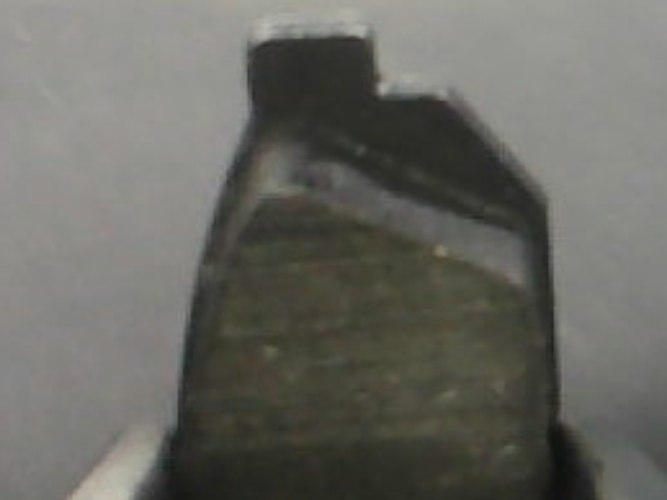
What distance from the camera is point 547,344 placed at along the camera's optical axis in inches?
4.45

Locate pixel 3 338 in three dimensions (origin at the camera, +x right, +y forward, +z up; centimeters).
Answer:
(-12.3, 48.2, -3.3)

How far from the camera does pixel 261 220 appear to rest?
109 mm

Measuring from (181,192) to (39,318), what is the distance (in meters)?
0.088

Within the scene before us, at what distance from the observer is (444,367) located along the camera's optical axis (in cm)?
11.2

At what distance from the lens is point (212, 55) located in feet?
2.035

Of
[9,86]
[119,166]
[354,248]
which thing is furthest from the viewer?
[9,86]

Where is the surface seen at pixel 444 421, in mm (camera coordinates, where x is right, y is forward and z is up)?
(10, 112, -15)

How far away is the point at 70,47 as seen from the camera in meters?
0.620

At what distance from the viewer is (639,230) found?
0.535 metres

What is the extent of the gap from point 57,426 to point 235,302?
1.177 ft

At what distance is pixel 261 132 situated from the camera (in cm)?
11.6

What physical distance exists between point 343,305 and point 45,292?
404 mm

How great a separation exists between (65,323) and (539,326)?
39.5 centimetres

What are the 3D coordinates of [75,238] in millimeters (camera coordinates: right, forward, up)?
(-105, 522, 5)

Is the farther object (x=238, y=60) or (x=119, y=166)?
(x=238, y=60)

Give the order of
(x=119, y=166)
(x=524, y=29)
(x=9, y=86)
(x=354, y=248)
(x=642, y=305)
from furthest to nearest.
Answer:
(x=524, y=29), (x=9, y=86), (x=119, y=166), (x=642, y=305), (x=354, y=248)

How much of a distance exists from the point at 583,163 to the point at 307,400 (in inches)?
18.55

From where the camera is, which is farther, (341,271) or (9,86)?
(9,86)

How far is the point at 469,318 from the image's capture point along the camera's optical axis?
0.111 meters

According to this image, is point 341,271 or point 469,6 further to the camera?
point 469,6

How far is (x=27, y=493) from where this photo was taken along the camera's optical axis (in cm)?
43.7

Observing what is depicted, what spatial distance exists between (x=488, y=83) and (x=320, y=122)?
1.652ft
